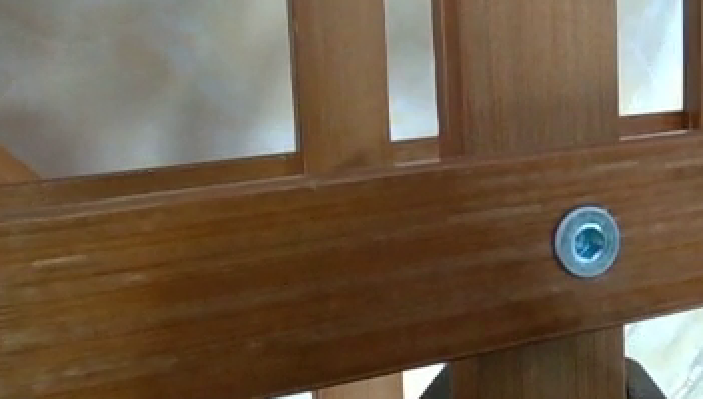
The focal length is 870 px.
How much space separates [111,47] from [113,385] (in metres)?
0.178

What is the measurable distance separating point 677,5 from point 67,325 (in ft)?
0.816

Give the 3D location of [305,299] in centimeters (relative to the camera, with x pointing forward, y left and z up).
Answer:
(8.8, 0.4, -1.0)

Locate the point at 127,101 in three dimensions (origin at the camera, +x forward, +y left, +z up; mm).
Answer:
(253, 58, 26)

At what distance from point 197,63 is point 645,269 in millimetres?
183

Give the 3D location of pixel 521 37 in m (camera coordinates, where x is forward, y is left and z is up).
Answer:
(0.093, -0.019, 0.018)

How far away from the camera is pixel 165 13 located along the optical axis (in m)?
0.250

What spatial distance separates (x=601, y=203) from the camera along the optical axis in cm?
9.1

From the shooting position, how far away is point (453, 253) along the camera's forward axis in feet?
0.292

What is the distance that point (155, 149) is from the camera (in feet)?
0.843

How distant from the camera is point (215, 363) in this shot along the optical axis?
87 millimetres

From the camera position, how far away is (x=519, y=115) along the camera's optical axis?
9.4 cm

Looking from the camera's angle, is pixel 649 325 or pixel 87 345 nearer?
pixel 87 345

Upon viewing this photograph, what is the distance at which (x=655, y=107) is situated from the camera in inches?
11.25

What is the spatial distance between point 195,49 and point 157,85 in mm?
14

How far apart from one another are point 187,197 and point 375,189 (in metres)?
0.017

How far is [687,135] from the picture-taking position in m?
0.093

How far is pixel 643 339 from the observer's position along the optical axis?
0.306 m

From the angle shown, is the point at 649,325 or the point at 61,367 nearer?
the point at 61,367

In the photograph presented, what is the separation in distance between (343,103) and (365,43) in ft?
0.048
